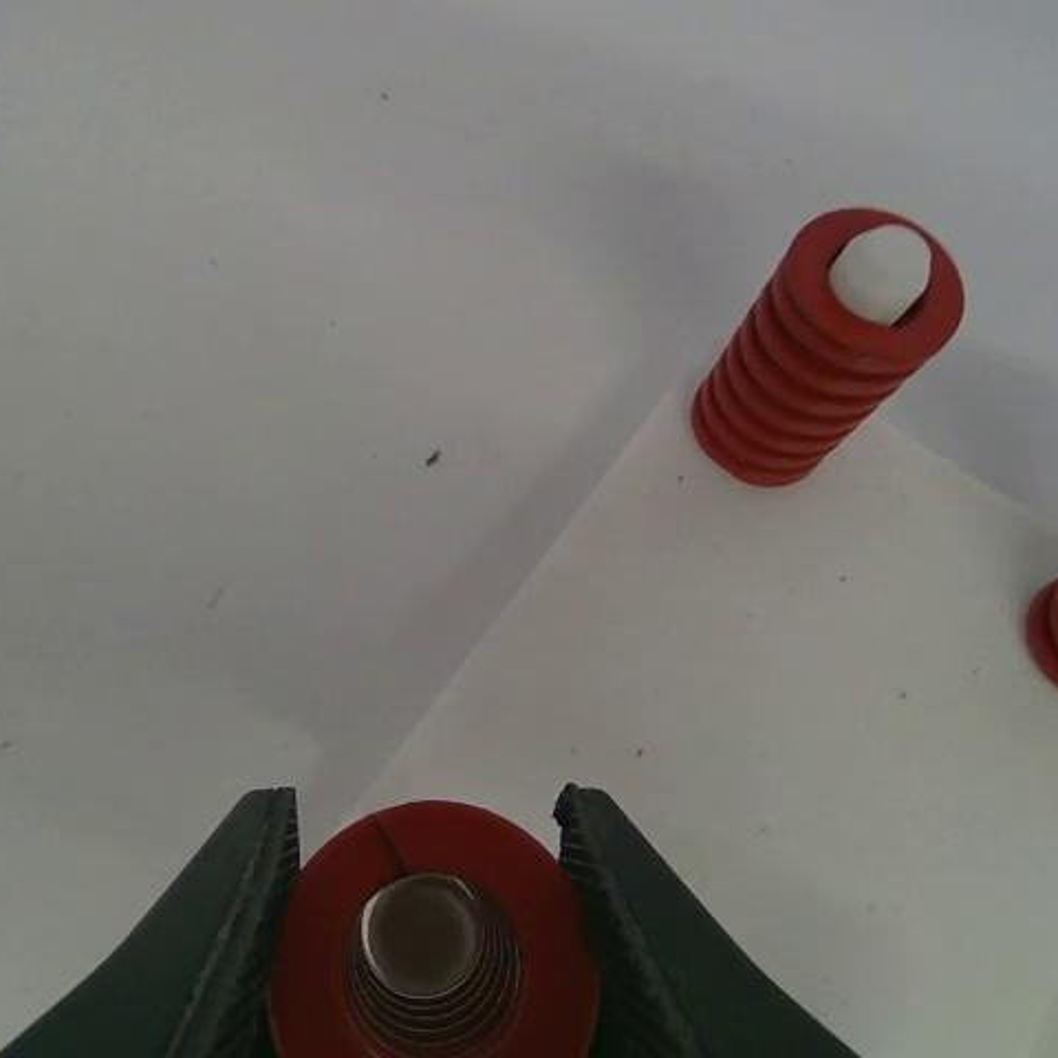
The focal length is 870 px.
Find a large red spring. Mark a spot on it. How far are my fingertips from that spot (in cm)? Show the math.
Where the fingertips would meet: pixel (433, 848), depth ≈ 9.5 cm
Large red spring: pixel (805, 369), depth ≈ 14.8 cm
Ahead = object depth - fingertip depth = 14.8 - 9.5 = 5.3 cm
Right of the fingertips ≈ 6.4 cm
Down from the fingertips ≈ -6.3 cm
Total distance = sqrt(ahead^2 + right^2 + down^2) = sqrt(5.3^2 + 6.4^2 + (-6.3)^2) = 10.4 cm
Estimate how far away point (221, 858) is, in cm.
7.4
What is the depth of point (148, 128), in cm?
22.9
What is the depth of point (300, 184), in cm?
22.4
